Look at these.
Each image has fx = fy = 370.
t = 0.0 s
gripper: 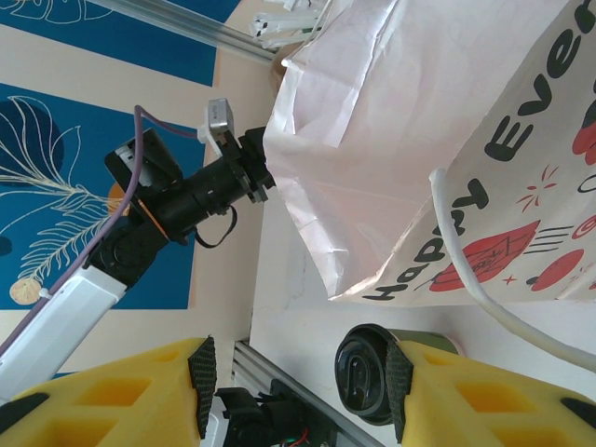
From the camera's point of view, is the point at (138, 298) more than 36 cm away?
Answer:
yes
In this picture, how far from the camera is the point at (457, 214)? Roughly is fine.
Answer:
13 cm
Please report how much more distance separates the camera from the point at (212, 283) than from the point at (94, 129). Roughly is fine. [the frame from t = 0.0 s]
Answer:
13 cm
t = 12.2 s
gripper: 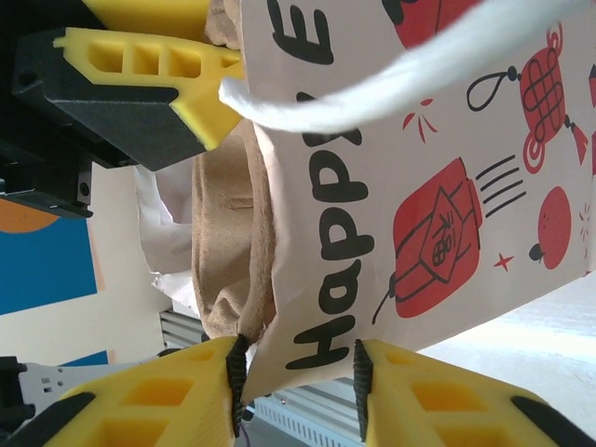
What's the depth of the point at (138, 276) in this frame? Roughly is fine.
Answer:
83 cm
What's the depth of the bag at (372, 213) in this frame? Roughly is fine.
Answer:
9 cm
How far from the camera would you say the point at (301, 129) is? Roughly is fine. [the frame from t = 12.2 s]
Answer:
8 cm
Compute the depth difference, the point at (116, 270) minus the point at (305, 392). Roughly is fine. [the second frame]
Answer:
30 cm
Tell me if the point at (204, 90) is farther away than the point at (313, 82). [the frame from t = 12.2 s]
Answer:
yes
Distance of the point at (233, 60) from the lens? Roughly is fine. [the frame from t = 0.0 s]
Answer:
89 cm
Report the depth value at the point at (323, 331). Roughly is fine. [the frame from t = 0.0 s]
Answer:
59 cm
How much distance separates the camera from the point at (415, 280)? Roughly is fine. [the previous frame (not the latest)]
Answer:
15 cm
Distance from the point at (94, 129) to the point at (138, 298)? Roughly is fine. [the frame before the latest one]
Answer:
36 cm
